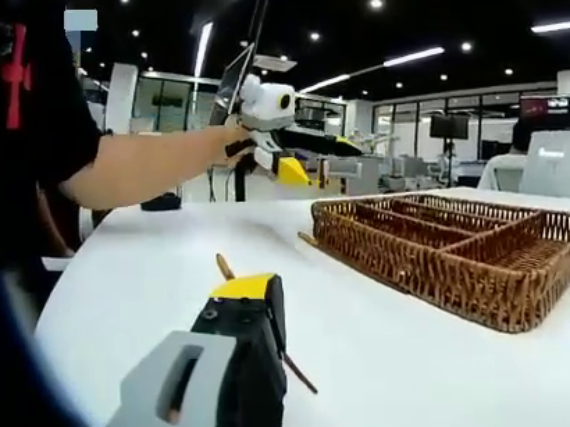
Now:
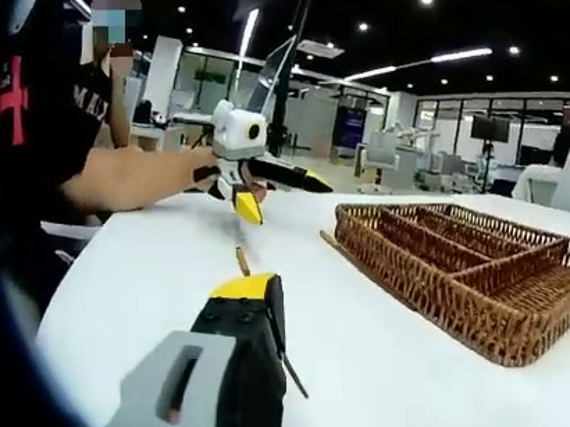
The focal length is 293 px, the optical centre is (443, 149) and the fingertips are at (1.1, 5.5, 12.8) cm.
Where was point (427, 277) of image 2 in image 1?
[416, 255]
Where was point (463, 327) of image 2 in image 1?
[461, 301]
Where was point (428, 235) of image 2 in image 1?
[408, 221]
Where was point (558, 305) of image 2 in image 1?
[552, 262]
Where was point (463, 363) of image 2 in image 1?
[463, 335]
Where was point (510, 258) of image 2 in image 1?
[493, 230]
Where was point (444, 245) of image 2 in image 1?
[425, 229]
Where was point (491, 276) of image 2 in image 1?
[477, 251]
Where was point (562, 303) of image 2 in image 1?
[555, 261]
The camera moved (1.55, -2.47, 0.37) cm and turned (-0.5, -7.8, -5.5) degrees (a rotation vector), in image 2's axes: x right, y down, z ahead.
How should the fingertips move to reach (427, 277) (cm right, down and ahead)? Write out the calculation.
Match in image 1: (416, 255)
Lens distortion: too large to triangulate
Estimated depth ≈ 25.1 cm
Right of the camera ≈ -1.5 cm
Down from the camera ≈ 11.8 cm
From the fingertips = (right, down, depth) − fingertips = (-1.5, 11.8, 25.1) − (1.1, 5.5, 12.8) = (-2.6, 6.3, 12.3) cm
Between the fingers? no
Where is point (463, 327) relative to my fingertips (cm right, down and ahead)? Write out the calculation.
Match in image 1: (461, 301)
Lens distortion: too large to triangulate
Estimated depth ≈ 21.2 cm
Right of the camera ≈ 1.7 cm
Down from the camera ≈ 14.9 cm
From the fingertips = (right, down, depth) − fingertips = (1.7, 14.9, 21.2) − (1.1, 5.5, 12.8) = (0.6, 9.4, 8.4) cm
Between the fingers? no
